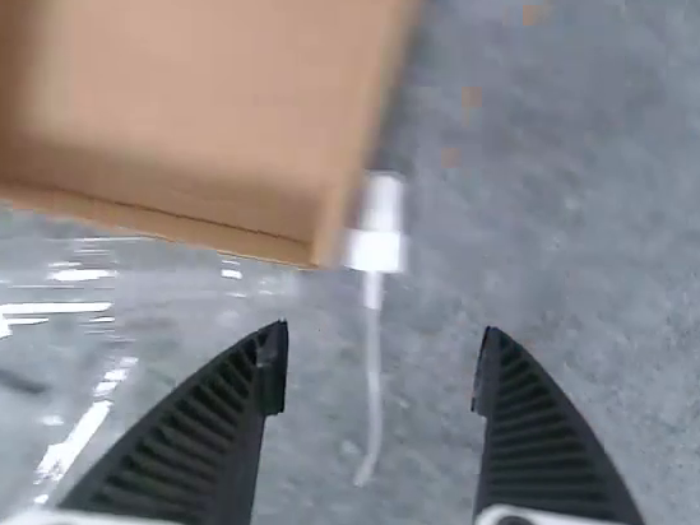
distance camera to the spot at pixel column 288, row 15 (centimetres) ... 24.4
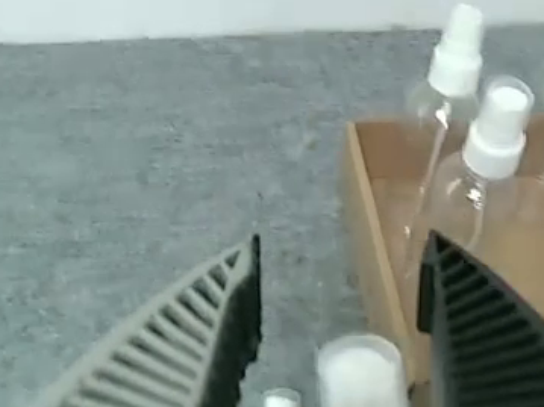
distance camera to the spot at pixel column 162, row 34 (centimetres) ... 46.6
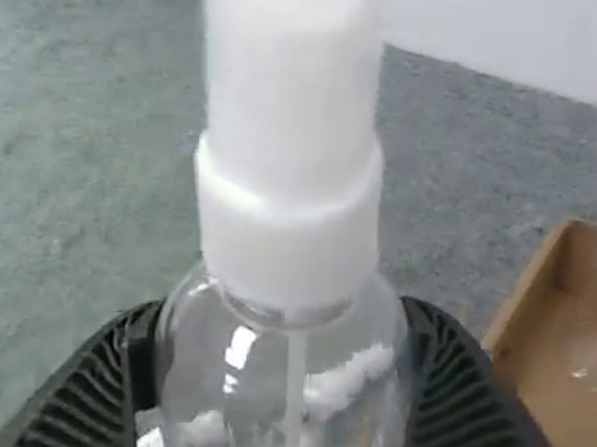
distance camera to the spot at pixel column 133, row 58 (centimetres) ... 47.0
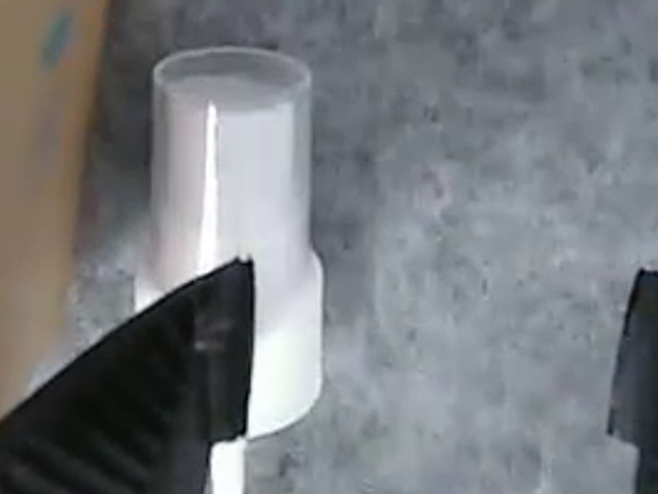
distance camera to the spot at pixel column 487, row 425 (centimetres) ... 15.8
